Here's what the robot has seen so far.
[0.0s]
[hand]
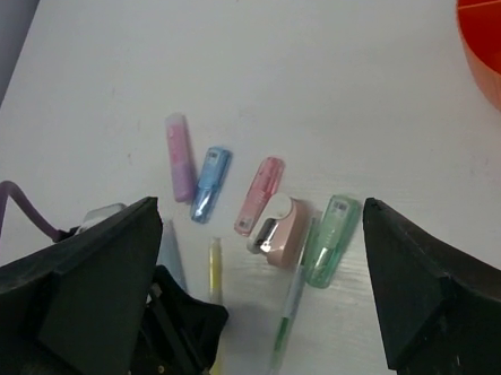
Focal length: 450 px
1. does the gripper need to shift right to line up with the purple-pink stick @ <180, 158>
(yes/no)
no
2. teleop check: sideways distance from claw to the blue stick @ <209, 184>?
left 70 millimeters
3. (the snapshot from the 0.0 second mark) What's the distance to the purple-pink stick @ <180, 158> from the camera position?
512 millimeters
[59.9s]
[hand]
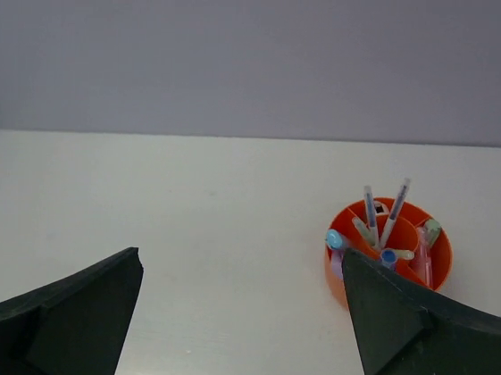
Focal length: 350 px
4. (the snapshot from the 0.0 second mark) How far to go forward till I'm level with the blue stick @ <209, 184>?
201 millimeters
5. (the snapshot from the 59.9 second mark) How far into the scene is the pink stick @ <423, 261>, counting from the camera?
405 millimeters
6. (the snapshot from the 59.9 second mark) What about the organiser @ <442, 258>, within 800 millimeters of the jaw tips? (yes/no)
yes
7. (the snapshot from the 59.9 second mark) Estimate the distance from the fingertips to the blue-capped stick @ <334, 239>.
277 millimeters
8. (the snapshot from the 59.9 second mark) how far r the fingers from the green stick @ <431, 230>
343 millimeters
